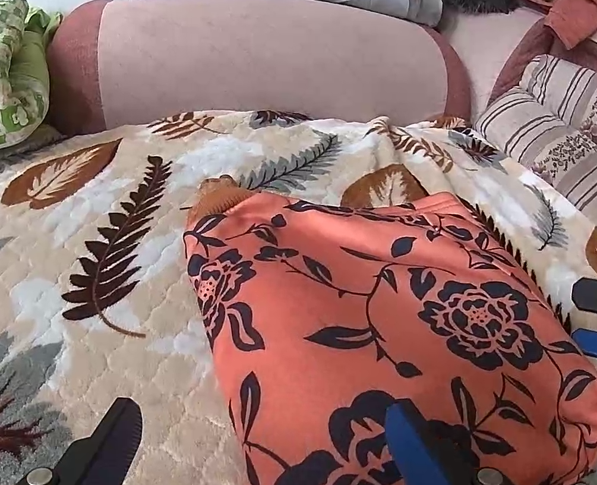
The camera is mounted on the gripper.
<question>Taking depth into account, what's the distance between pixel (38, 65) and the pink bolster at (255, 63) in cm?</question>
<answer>33</answer>
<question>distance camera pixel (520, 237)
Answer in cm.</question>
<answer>35</answer>
